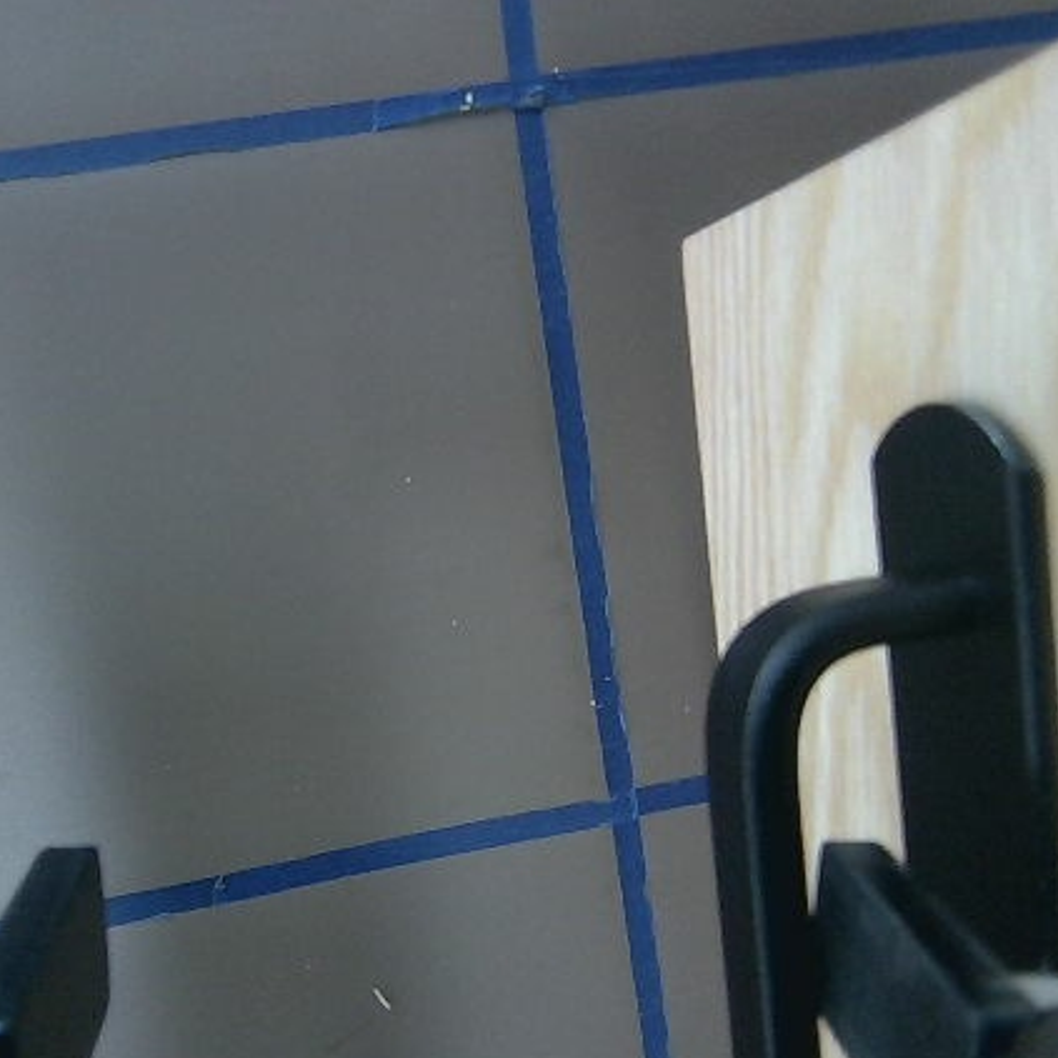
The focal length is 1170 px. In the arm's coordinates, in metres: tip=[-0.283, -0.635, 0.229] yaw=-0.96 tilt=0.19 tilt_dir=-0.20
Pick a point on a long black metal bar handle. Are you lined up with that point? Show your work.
Long black metal bar handle: at (809, 631)
Spot straight below the gripper: (331, 661)
Offset right in the image: about 0.045 m
Offset up in the image: about 0.033 m
Image right, in the arm's axes = (cos(yaw), sin(yaw)) = (cos(-0.96), sin(-0.96)) = (0.574, -0.819)
Image up, in the arm's axes = (-sin(yaw), cos(yaw)) = (0.819, 0.574)
Move = offset right * image right + offset up * image up = 0.045 * (0.574, -0.819) + 0.033 * (0.819, 0.574) = (0.053, -0.018) m
New position = tip + move = (-0.283, -0.635) + (0.053, -0.018) = (-0.230, -0.653) m
Distance to move = sqrt(0.053^2 + (-0.018)^2) = 0.056 m
Lined up (within 0.02 m)? 0.056 >= 0.02, so no
